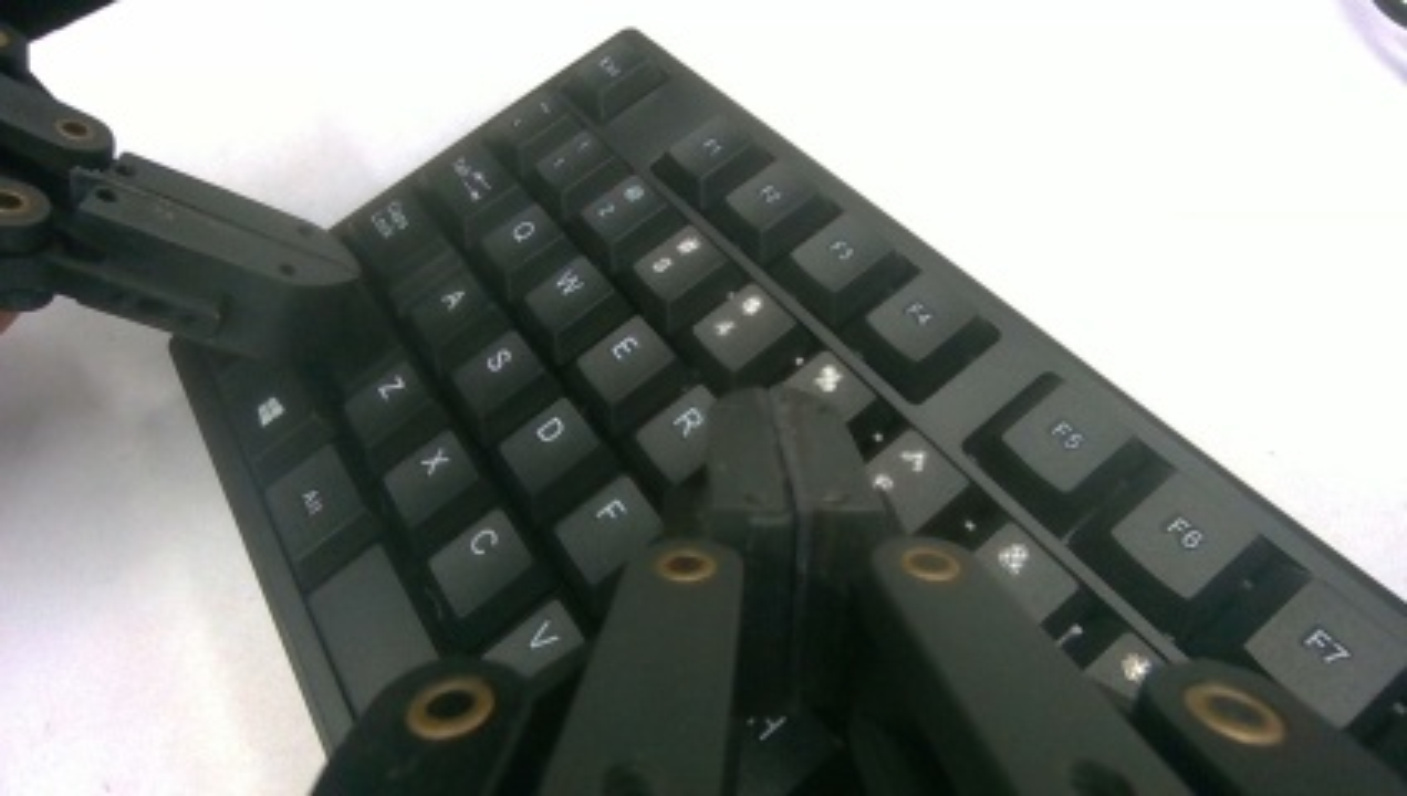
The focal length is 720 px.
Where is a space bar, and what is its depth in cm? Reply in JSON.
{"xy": [379, 645], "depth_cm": 11.1}
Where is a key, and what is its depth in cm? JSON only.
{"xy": [323, 522], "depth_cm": 12.2}
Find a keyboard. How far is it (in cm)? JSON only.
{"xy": [628, 263], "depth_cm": 13.6}
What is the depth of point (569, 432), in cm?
12.0
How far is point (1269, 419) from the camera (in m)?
0.123
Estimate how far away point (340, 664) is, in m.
0.111
